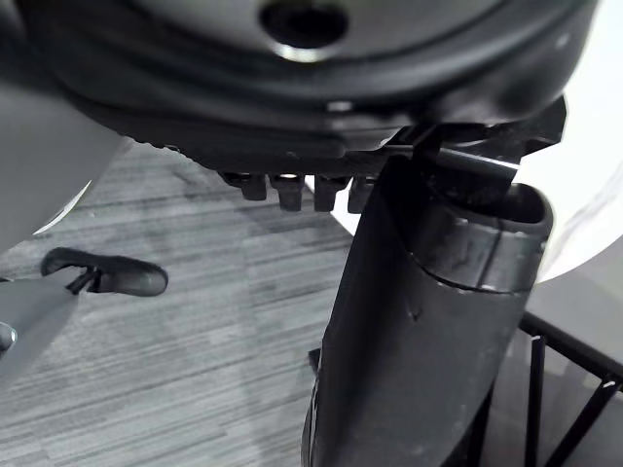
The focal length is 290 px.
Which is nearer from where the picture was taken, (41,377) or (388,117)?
(388,117)

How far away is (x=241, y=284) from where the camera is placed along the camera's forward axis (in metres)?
0.689

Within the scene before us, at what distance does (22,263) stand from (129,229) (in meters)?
0.196

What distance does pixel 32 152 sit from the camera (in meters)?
0.121

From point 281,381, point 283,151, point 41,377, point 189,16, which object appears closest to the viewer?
point 189,16

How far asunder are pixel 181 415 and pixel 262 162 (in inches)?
35.15

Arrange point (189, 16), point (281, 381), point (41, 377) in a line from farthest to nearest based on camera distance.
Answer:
point (281, 381)
point (41, 377)
point (189, 16)

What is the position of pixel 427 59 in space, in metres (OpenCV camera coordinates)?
(0.015, -0.027, 0.041)

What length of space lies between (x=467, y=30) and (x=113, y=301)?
0.750 meters

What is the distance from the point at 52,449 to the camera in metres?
0.679

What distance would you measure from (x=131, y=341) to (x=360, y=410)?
29.60 inches

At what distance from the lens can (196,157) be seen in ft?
0.263

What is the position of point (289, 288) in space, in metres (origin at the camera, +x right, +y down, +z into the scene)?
(-0.085, 0.098, 0.732)

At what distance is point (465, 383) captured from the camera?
2.18 inches

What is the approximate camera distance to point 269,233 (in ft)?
2.191

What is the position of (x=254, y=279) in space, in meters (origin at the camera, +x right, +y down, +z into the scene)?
(-0.164, 0.072, 0.695)

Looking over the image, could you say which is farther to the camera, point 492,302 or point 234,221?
point 234,221

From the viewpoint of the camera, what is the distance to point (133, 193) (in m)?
0.561

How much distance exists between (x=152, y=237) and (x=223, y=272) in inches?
6.26

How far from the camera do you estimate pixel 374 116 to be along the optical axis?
0.048m

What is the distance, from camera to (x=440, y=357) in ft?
0.177

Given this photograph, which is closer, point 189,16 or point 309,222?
point 189,16

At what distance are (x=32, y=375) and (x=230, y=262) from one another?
0.472m
